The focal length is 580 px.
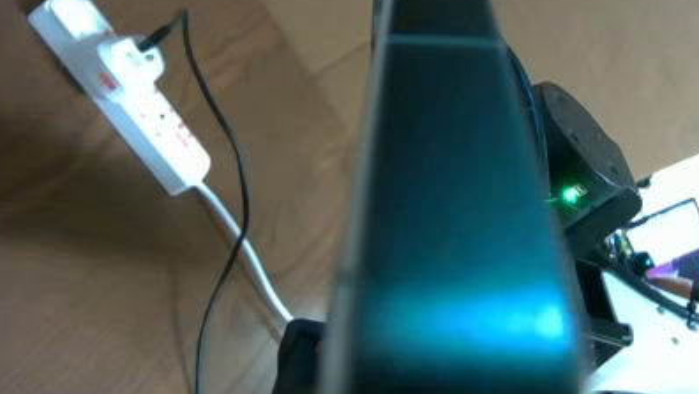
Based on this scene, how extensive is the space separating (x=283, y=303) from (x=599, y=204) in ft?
1.57

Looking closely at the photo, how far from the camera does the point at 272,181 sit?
741mm

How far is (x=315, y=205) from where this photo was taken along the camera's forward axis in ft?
2.62

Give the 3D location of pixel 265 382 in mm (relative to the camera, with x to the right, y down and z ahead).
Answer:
(-81, 183, 584)

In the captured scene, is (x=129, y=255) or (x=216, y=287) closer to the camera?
(x=129, y=255)

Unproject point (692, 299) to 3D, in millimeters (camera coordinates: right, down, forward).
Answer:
(207, 62, 326)

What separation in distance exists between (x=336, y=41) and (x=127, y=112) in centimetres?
44.4

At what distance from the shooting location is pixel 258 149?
2.437ft

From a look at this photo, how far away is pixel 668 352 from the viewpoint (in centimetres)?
29.0

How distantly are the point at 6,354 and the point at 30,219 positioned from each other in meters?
0.10

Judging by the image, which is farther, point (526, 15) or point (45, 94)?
point (526, 15)

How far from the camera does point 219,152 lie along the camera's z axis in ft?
2.21

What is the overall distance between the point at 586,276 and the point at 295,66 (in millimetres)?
710

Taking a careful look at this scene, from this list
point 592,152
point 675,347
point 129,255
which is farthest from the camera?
point 129,255

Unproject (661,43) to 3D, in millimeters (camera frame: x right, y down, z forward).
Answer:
(444, -219, 767)

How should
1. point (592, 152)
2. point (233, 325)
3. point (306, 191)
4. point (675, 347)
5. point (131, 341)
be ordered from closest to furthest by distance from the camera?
point (592, 152) < point (675, 347) < point (131, 341) < point (233, 325) < point (306, 191)

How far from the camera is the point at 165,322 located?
51.5cm

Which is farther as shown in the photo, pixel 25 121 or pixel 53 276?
pixel 25 121

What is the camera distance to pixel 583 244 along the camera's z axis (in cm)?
24.1

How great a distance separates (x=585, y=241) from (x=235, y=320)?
0.42m

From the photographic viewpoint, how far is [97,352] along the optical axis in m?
0.45

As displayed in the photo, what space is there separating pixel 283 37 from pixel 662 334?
76.9 centimetres

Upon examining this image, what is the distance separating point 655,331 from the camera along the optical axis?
292 millimetres
